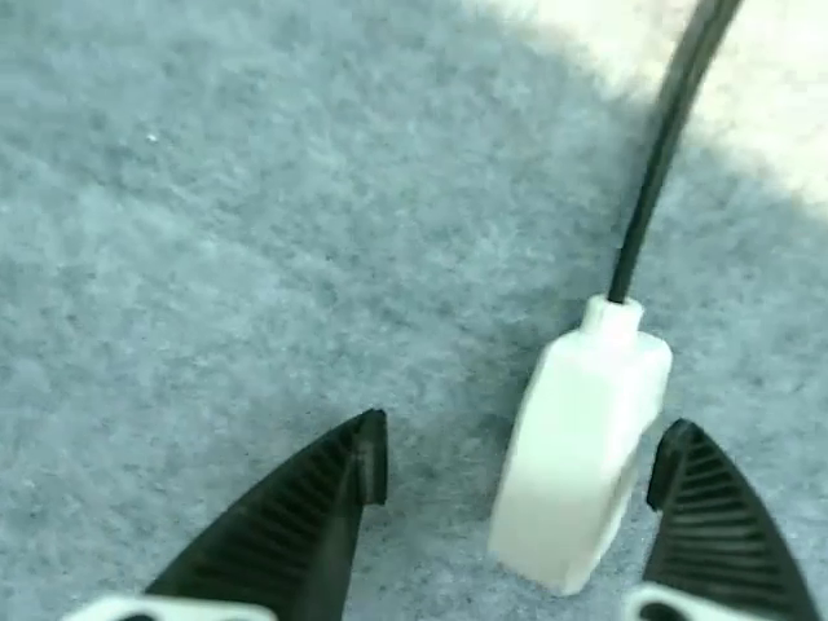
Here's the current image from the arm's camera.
Query: In this picture, how far from the camera is the white connector, in mm? Roughly is fine.
Result: Approximately 114mm
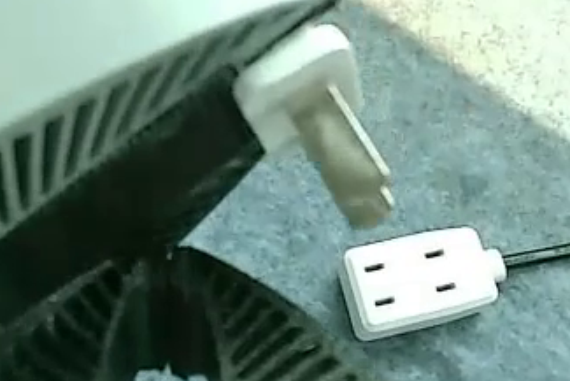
Query: In this picture, how far from the camera is the white socket block, in mm? Roughly is fine.
Result: Approximately 270mm
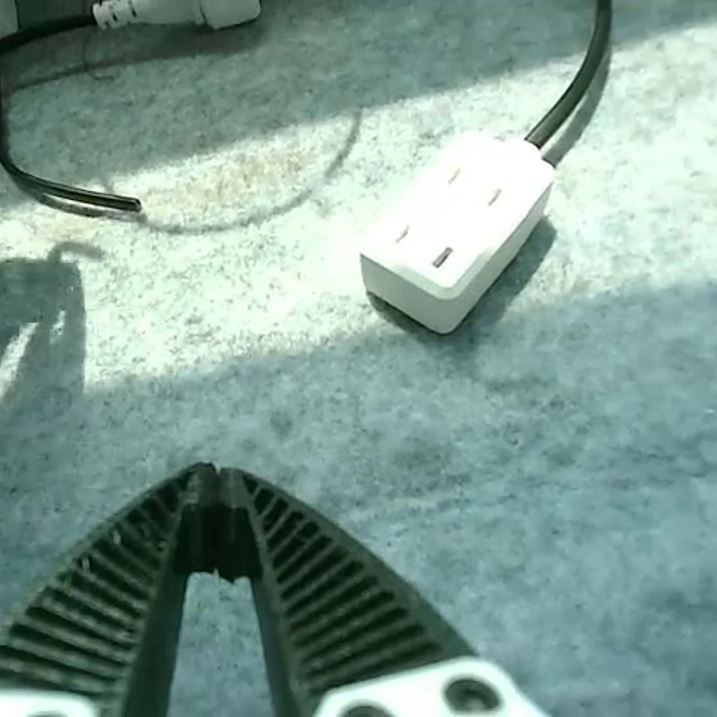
Query: In this picture, how far from the camera is the white multi-outlet block, in mm? Roughly is fine.
Result: Approximately 165mm
